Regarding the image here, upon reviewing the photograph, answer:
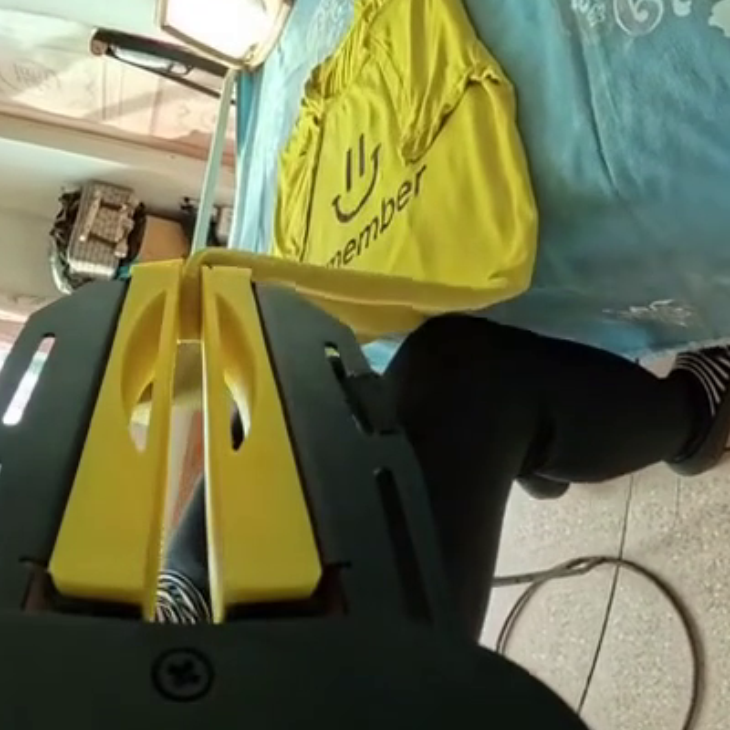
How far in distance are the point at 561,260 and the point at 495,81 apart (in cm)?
20.0

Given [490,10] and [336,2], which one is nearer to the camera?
[490,10]

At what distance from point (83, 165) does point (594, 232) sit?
317.5 centimetres

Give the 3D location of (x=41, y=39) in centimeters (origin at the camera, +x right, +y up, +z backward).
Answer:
(-136.8, 146.4, -163.0)

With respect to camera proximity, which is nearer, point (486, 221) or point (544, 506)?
point (486, 221)

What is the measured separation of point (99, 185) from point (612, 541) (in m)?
3.265

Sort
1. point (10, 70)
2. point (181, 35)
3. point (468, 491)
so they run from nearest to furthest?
1. point (468, 491)
2. point (181, 35)
3. point (10, 70)

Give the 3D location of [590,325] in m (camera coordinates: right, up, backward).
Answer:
(0.270, 0.037, -0.598)

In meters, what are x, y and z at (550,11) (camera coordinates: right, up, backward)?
(0.214, 0.332, -0.435)

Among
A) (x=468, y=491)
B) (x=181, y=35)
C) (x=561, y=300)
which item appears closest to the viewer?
(x=468, y=491)

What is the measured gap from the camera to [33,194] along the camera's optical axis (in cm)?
304.0

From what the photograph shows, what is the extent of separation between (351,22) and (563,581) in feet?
4.170

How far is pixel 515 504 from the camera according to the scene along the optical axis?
1.245 meters

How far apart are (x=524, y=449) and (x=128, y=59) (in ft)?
6.918

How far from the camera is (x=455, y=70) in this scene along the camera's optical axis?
552 millimetres

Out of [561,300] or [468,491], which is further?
[561,300]

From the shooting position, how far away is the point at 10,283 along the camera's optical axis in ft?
10.726

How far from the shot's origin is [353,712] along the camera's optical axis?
0.168 ft

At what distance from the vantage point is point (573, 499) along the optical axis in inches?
43.87

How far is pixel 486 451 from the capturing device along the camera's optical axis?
18.47 inches

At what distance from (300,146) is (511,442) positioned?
869 millimetres

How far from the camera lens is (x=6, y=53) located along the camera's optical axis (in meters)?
1.684

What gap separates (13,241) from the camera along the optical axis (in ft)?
10.715
